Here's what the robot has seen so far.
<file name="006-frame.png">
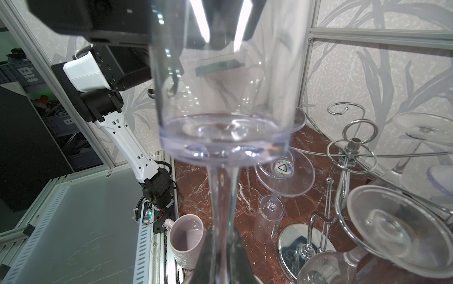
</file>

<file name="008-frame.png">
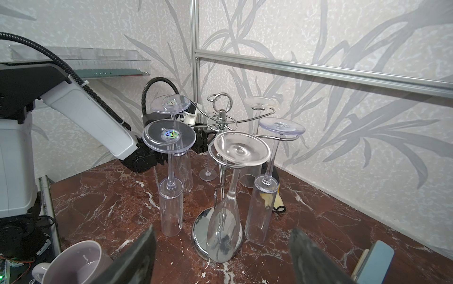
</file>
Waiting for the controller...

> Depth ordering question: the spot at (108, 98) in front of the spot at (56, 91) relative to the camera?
No.
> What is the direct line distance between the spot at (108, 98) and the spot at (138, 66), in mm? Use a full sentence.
The estimated distance from the spot at (138, 66) to the spot at (108, 98) is 180 mm.
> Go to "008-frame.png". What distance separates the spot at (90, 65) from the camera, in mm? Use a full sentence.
From where the picture was taken, the spot at (90, 65) is about 586 mm away.
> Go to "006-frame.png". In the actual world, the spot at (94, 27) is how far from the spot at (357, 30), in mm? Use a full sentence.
In the real scene, the spot at (94, 27) and the spot at (357, 30) are separated by 751 mm, point to point.
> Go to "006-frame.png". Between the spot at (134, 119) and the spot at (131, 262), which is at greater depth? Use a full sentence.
Of the spot at (134, 119) and the spot at (131, 262), the more distant from the viewpoint is the spot at (134, 119).
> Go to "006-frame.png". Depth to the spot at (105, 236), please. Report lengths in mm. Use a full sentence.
The spot at (105, 236) appears at a camera distance of 514 mm.
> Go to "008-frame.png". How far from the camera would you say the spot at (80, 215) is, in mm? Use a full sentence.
The range from the camera to the spot at (80, 215) is 485 mm.
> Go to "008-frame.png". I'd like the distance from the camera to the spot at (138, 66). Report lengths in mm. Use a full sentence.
The image puts the spot at (138, 66) at a depth of 689 mm.
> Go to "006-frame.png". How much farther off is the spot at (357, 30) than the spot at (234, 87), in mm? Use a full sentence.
Subtracting the depth of the spot at (234, 87) from that of the spot at (357, 30) gives 443 mm.
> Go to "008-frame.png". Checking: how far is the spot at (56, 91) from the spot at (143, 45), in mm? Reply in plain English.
Straight-line distance, the spot at (56, 91) to the spot at (143, 45): 533 mm.
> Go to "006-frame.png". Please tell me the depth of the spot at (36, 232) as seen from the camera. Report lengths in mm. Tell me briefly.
The depth at the spot at (36, 232) is 553 mm.
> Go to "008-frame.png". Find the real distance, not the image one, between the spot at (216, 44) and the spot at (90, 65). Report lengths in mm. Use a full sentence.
The straight-line distance between the spot at (216, 44) and the spot at (90, 65) is 529 mm.
